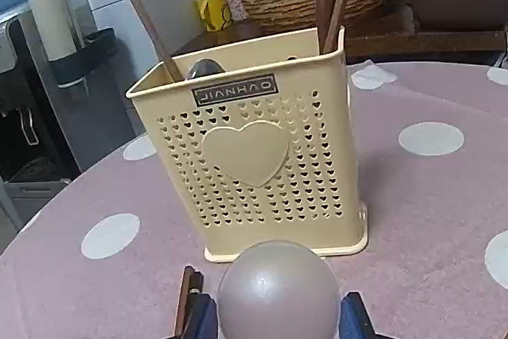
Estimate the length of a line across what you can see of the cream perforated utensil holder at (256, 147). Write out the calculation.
Actual size ≈ 13.2 cm
Opposite edges: (162, 162), (352, 138)
Size in pixels = √((352 − 162)² + (162 − 138)²) = 192 px
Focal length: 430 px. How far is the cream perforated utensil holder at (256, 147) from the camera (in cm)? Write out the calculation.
Distance = focal length × actual size / size in pixels = 430 × 13.2 / 192 = 29.6 cm
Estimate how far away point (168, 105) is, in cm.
26.5
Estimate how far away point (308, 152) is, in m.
0.273
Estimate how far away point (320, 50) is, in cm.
28.6
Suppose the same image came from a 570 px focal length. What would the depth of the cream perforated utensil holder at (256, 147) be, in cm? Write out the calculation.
Distance = focal length × actual size / size in pixels = 570 × 13.2 / 192 = 39.2 cm
